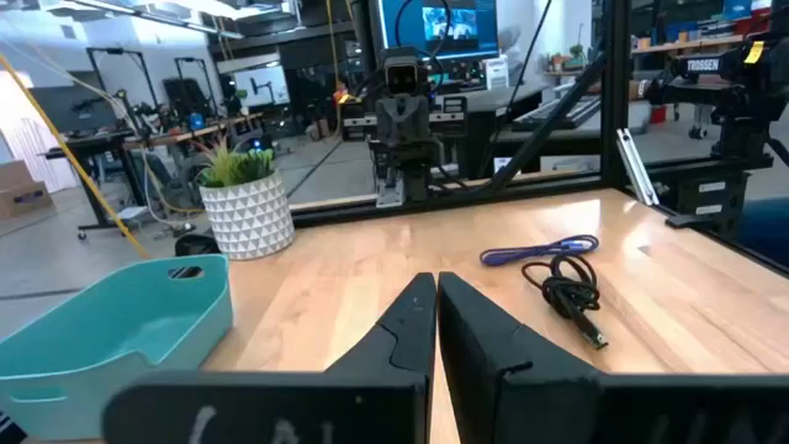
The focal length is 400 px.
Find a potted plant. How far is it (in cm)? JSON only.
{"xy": [242, 190], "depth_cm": 61.5}
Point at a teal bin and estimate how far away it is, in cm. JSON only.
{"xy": [143, 324], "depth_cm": 46.9}
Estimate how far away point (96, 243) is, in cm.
384.9
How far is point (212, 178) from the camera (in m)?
0.639
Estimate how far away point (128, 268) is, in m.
0.462
